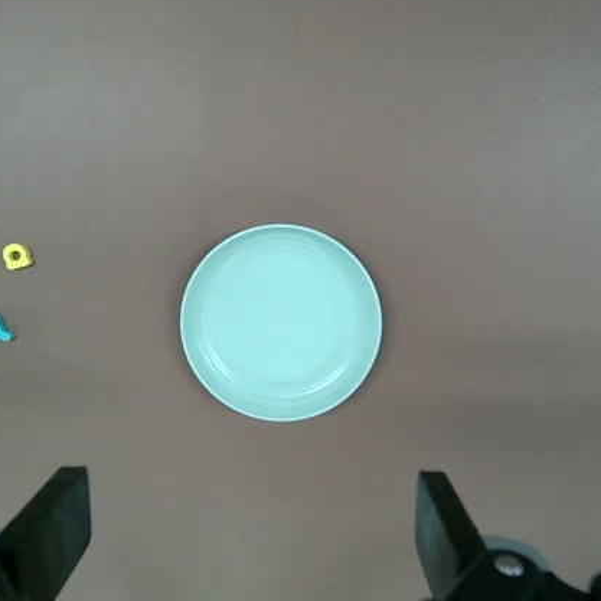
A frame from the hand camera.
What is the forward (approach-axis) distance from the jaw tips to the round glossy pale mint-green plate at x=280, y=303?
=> 40.4 centimetres.
